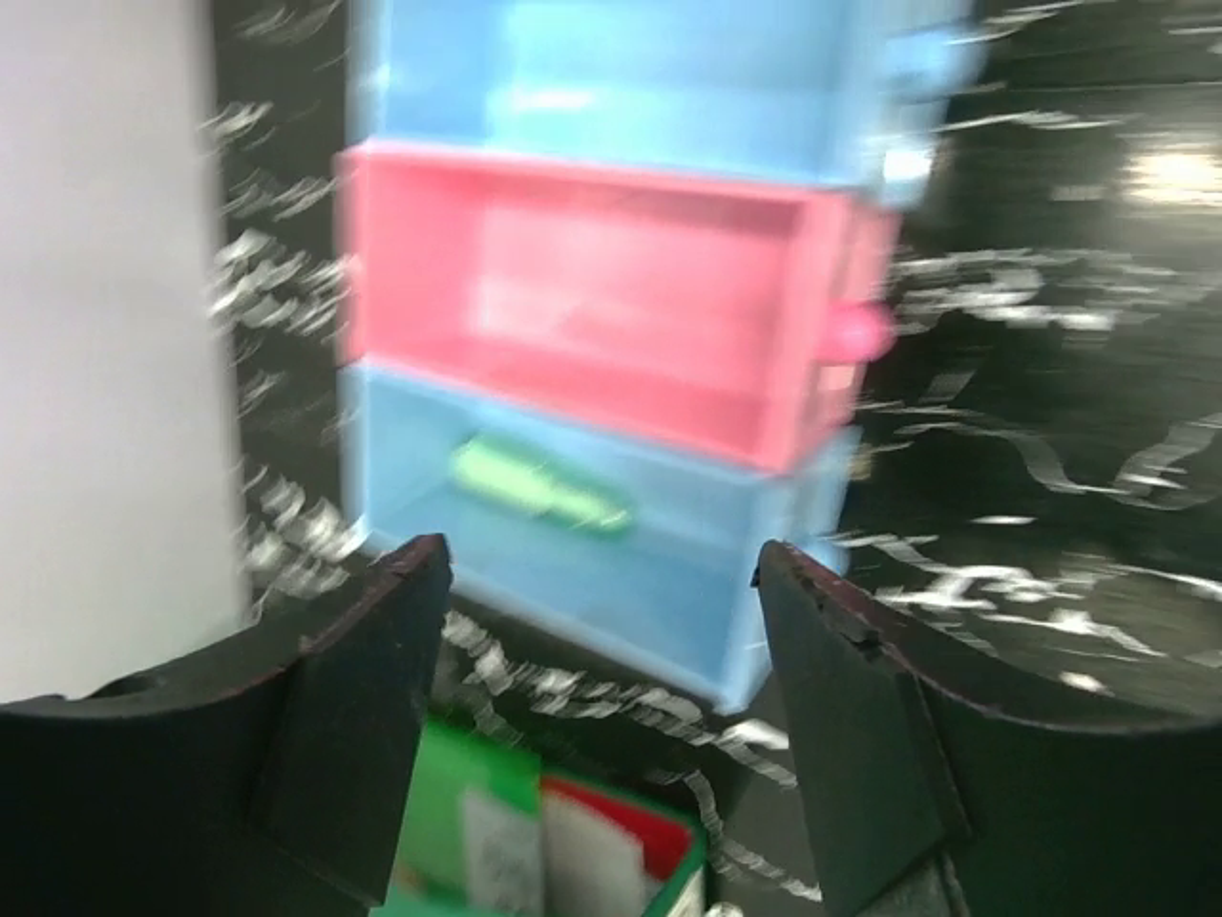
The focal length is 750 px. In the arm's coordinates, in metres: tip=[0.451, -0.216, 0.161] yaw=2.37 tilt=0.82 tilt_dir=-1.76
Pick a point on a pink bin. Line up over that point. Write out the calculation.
Pink bin: at (680, 310)
Spot straight below the gripper: (811, 449)
Gap right in the image ~ -0.050 m
Gap up in the image ~ 0.049 m
Image right, in the arm's axes = (cos(yaw), sin(yaw)) = (cos(2.37), sin(2.37)) = (-0.717, 0.697)
Image up, in the arm's axes = (-sin(yaw), cos(yaw)) = (-0.697, -0.717)
Move = gap right * image right + gap up * image up = -0.050 * (-0.717, 0.697) + 0.049 * (-0.697, -0.717) = (0.002, -0.070) m
Target = tip + move = (0.451, -0.216) + (0.002, -0.070) = (0.453, -0.286) m
Distance to move = sqrt(0.002**2 + (-0.070)**2) = 0.070 m
Lined up already (within 0.02 m)? 0.070 >= 0.02, so no
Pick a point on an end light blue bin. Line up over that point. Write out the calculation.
End light blue bin: at (659, 597)
Spot straight below the gripper: (811, 449)
Gap right in the image ~ -0.051 m
Gap up in the image ~ -0.061 m
Image right, in the arm's axes = (cos(yaw), sin(yaw)) = (cos(2.37), sin(2.37)) = (-0.717, 0.697)
Image up, in the arm's axes = (-sin(yaw), cos(yaw)) = (-0.697, -0.717)
Move = gap right * image right + gap up * image up = -0.051 * (-0.717, 0.697) + (-0.061) * (-0.697, -0.717) = (0.079, 0.008) m
Target = tip + move = (0.451, -0.216) + (0.079, 0.008) = (0.530, -0.208) m
Distance to move = sqrt(0.079**2 + 0.008**2) = 0.079 m
Lined up already (within 0.02 m)? 0.079 >= 0.02, so no
